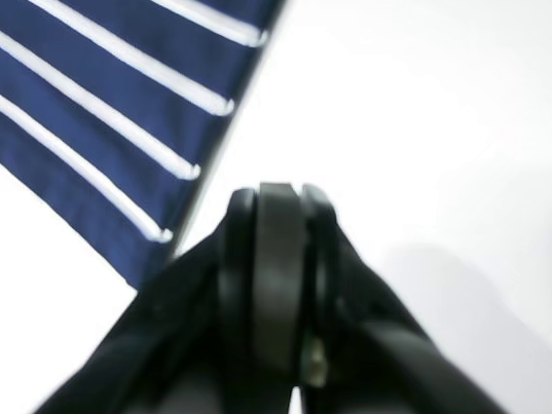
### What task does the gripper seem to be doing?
Handling or folding a cloth

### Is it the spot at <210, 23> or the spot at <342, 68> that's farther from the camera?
The spot at <210, 23>.

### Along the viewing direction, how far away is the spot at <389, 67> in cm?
20.1 cm.

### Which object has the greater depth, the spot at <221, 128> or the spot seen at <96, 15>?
The spot seen at <96, 15>.

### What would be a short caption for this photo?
Gripper beside a striped navy cloth

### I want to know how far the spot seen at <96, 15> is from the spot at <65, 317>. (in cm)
15.3 cm.

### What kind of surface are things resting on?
A plain white surface

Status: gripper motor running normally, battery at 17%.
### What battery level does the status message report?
The battery is at 17%.

